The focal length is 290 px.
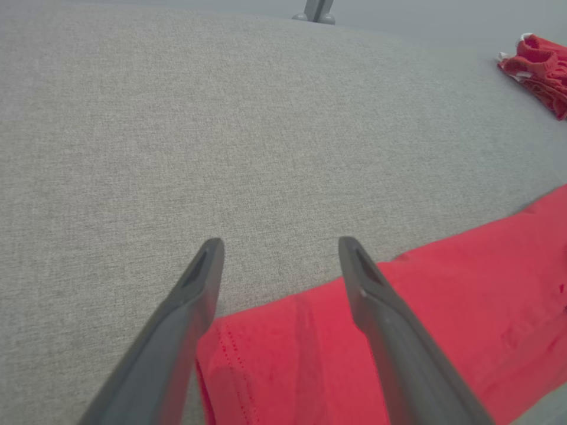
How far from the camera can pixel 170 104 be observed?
0.230m

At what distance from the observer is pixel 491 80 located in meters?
0.402

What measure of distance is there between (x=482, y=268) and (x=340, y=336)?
13.2 cm

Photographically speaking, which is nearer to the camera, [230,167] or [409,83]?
[230,167]

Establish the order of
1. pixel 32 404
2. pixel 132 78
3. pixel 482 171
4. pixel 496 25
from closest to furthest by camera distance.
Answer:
pixel 32 404
pixel 132 78
pixel 482 171
pixel 496 25

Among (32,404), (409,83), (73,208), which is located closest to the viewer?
(32,404)

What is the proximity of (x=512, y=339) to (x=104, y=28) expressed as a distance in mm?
423

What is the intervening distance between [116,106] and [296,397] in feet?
0.750

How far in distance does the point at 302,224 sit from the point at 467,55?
0.440m

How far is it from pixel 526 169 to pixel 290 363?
32.3 centimetres

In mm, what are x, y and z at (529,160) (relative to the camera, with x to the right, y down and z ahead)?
(274, -58, 315)

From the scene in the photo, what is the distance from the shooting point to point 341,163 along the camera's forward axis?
0.239 meters

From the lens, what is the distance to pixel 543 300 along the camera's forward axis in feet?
0.716

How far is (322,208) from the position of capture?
215 mm

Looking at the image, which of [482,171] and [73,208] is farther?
[482,171]

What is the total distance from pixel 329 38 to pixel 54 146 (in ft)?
1.008

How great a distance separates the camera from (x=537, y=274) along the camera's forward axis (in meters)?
0.229

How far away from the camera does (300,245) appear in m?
0.198

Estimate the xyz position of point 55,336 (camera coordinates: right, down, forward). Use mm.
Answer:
(-115, 63, 147)

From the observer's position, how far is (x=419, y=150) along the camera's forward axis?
0.271 metres

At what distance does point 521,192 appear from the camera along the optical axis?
0.283 metres

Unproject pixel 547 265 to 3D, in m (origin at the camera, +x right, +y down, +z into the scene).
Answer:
(0.220, 0.045, 0.236)

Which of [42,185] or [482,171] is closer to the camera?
[42,185]
